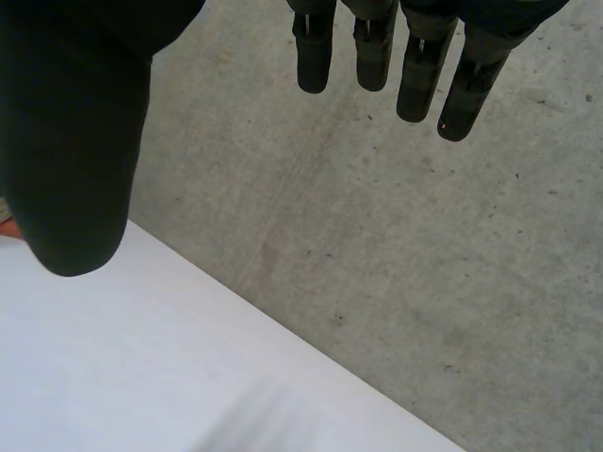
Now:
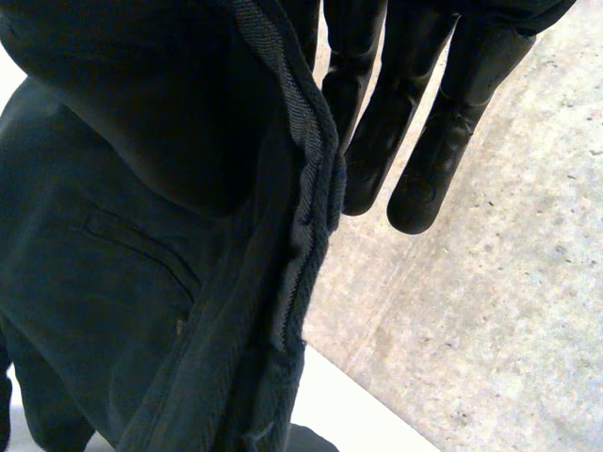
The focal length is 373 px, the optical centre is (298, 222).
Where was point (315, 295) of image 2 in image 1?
[201, 215]
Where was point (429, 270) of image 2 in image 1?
[312, 185]
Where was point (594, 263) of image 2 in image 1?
[452, 172]
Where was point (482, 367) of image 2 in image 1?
[357, 273]
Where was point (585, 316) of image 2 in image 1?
[442, 220]
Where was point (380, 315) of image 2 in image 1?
[266, 232]
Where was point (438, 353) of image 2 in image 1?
[319, 264]
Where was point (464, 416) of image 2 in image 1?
[340, 318]
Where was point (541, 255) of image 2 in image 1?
[410, 166]
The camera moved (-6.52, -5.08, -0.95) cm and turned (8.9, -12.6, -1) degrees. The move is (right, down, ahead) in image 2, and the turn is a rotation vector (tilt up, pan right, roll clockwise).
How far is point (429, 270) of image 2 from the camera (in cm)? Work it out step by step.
In image 1: (312, 185)
Lens distortion: small
With the camera's turn undone = (312, 185) rotated by (-8.9, 12.6, 1) degrees = (396, 244)
Disparity in x = 396 - 429 = -33 px
Pixels from centre = 396 - 298 = 98 px
Depth = (focal length * move right - pixels from centre * move ahead) / disparity = (373 * (-6.52) - 98 * (-0.95)) / (-33) = (-2431.96 - (-93.1)) / (-33) = -2338.86 / (-33) = 70.9 cm
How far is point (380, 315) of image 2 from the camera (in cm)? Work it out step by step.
In image 1: (266, 232)
Lens distortion: small
With the camera's turn undone = (266, 232) rotated by (-8.9, 12.6, 1) degrees = (348, 291)
Disparity in x = 348 - 380 = -32 px
Pixels from centre = 348 - 298 = 50 px
Depth = (focal length * move right - pixels from centre * move ahead) / disparity = (373 * (-6.52) - 50 * (-0.95)) / (-32) = (-2431.96 - (-47.5)) / (-32) = -2384.46 / (-32) = 74.5 cm
